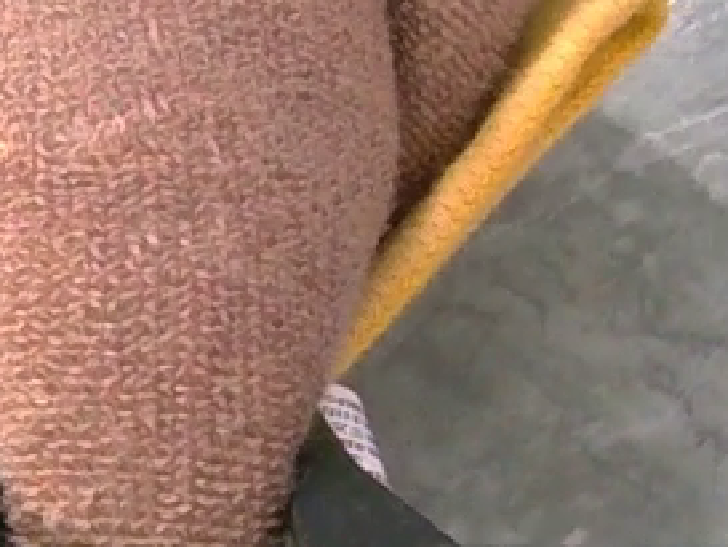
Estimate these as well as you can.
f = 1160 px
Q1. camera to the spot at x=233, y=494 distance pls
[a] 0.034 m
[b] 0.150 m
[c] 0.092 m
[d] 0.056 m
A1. [c]

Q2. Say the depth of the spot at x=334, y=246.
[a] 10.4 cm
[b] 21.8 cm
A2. [a]

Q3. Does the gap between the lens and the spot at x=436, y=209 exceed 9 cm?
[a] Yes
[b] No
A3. [a]

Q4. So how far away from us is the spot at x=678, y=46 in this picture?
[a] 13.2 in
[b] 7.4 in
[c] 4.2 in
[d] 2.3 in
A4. [b]

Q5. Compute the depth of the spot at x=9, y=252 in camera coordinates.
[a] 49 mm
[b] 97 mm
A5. [b]

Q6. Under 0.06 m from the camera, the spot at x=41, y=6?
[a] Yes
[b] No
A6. [b]

